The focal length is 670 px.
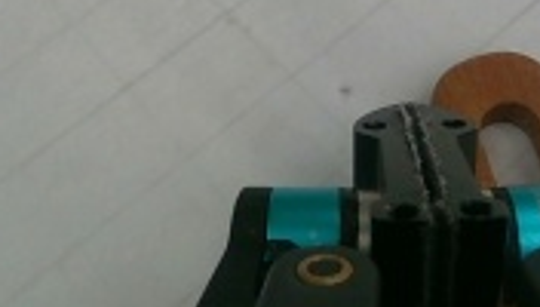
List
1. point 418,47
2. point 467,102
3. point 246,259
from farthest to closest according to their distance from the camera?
point 418,47, point 467,102, point 246,259

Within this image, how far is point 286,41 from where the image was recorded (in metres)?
0.127

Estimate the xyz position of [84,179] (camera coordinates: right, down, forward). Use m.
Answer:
(-0.032, 0.005, 0.122)

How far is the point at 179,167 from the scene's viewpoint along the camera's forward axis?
0.120m

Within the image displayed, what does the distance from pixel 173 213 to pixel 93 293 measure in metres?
0.018

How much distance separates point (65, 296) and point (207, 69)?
4.7 centimetres

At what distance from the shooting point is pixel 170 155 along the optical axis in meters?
0.122

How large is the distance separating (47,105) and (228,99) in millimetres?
34

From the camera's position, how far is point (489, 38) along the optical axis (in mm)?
121

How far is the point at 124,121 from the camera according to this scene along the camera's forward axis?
0.126 metres

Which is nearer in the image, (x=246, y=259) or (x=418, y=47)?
(x=246, y=259)

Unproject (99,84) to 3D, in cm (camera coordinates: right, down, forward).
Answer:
(-3.2, -1.3, 12.9)

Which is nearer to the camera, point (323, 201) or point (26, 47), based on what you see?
point (323, 201)

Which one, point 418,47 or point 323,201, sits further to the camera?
point 418,47

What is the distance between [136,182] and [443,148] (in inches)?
2.36

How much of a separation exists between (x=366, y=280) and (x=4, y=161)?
0.086 m

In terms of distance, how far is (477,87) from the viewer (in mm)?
99

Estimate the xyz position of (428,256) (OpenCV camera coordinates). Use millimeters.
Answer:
(17, 11, 70)

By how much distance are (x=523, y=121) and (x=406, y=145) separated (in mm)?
27

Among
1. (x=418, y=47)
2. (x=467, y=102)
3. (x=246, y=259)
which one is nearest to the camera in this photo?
(x=246, y=259)

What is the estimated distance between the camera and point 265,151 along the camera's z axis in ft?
0.390

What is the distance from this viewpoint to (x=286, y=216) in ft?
0.251

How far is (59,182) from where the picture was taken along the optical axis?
0.123 m
